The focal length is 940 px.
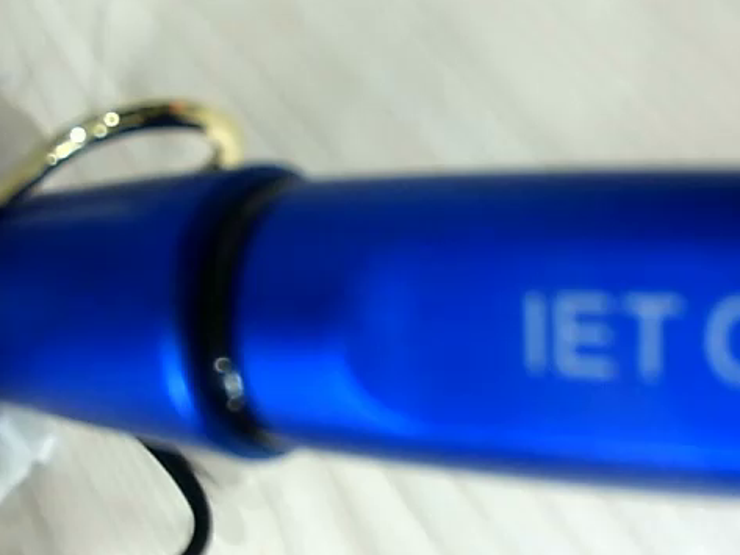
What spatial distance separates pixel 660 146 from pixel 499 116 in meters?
0.01

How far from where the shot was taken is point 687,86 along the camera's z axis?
0.07m

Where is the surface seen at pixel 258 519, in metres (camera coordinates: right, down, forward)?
(-0.012, 0.026, 0.098)

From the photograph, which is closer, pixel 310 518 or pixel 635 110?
pixel 635 110

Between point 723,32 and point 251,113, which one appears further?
point 251,113

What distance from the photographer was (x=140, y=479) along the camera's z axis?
0.361ft

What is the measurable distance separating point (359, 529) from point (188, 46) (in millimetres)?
53

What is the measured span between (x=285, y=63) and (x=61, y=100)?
0.142ft

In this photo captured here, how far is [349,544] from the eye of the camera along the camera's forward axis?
0.09m

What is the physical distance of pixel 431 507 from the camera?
0.09 meters

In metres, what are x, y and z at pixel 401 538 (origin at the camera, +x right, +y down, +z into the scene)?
(0.003, 0.025, 0.087)

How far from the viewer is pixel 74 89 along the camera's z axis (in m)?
0.11

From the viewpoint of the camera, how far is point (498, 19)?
73 mm

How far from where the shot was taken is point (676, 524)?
71 millimetres

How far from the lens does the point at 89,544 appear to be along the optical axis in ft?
0.41

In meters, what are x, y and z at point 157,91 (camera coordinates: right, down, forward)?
(-0.024, -0.021, 0.099)

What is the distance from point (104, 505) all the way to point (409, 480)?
0.05m

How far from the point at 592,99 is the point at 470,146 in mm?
12

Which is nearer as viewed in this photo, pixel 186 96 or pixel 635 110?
pixel 635 110

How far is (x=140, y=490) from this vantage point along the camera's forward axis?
0.11 meters

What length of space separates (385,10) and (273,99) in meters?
0.01
